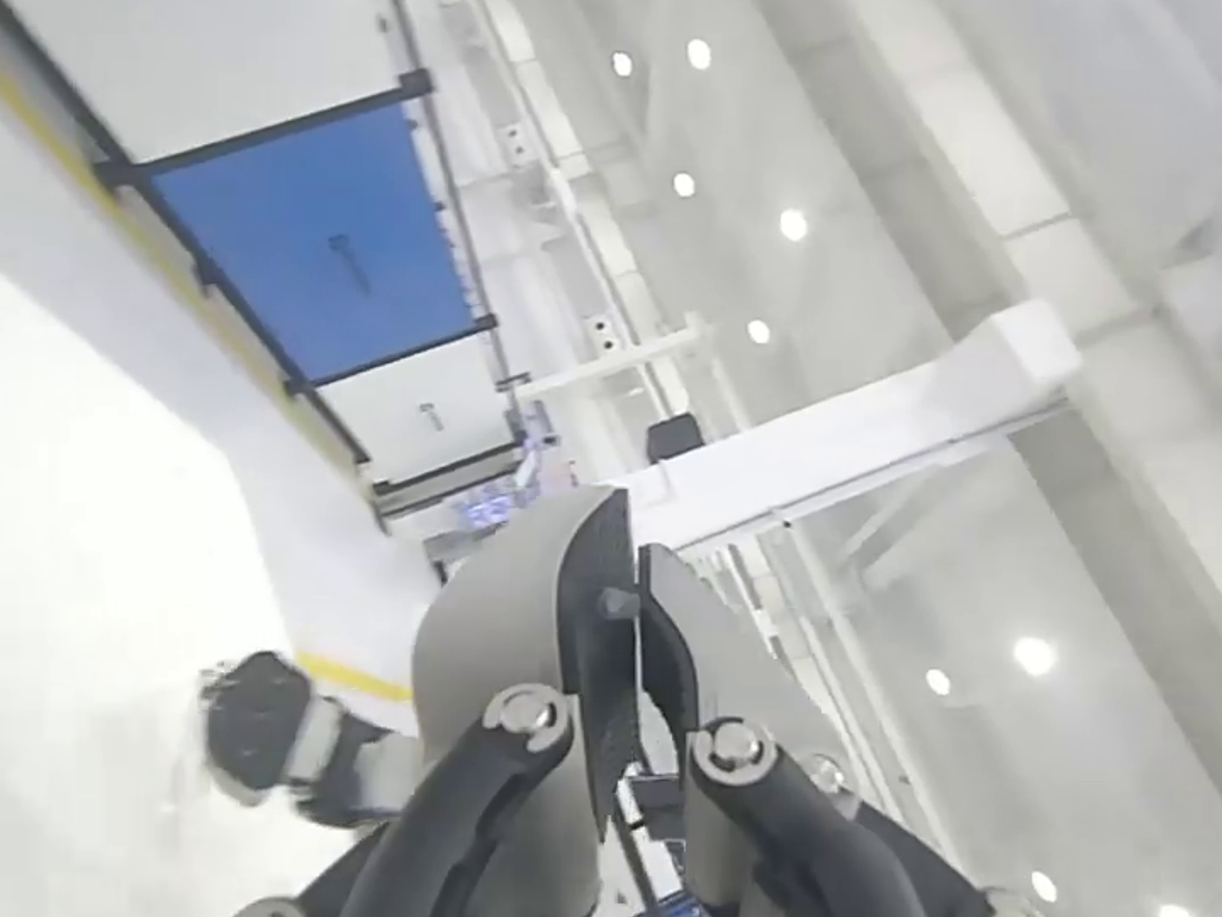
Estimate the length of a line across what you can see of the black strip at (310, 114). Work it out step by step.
True size ≈ 73.6 cm
Edge pixels: (134, 168), (430, 79)
Size in pixels = √((430 − 134)² + (168 − 79)²) = 309 px
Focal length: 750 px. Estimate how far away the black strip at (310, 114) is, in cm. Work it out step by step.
Depth = focal length × true size / size in pixels = 750 × 73.6 / 309 = 178.6 cm
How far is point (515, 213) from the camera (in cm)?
488.1
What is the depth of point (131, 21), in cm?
155.0
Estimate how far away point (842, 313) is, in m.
4.35
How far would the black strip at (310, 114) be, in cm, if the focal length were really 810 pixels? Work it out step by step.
Depth = focal length × true size / size in pixels = 810 × 73.6 / 309 = 192.9 cm
